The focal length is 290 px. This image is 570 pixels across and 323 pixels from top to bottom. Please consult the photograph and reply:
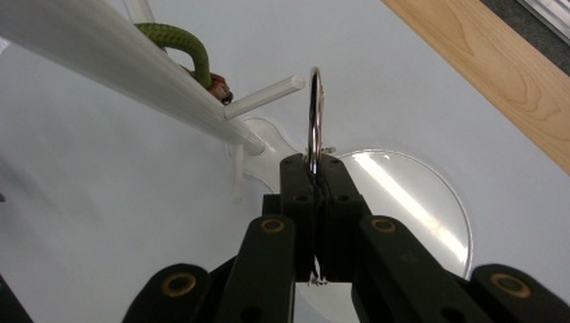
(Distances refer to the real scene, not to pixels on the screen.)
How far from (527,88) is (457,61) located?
0.241ft

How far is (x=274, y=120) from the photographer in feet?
0.982

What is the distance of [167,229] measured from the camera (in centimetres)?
30.5

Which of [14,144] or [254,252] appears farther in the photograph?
[14,144]

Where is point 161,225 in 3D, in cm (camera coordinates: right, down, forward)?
(-12.9, 6.8, 30.6)

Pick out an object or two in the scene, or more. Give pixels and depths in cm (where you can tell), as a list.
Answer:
- green cord (182, 41)
- metal key ring (313, 113)
- white peg (265, 96): 14.2 cm

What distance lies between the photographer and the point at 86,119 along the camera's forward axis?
32.4 cm

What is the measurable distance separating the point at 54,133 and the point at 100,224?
4.58 inches

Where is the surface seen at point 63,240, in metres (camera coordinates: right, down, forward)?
(-0.242, 0.087, 0.318)

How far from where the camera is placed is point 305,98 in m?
0.297

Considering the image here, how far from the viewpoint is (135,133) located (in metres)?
0.316

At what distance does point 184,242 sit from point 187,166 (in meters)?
0.080

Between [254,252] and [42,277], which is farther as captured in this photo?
[42,277]

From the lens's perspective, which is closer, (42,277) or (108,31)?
(108,31)

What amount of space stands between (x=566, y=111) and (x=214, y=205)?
0.366 m

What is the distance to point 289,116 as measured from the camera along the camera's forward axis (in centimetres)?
29.8

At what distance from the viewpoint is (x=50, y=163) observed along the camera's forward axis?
12.81 inches

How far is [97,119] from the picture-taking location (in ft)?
1.058
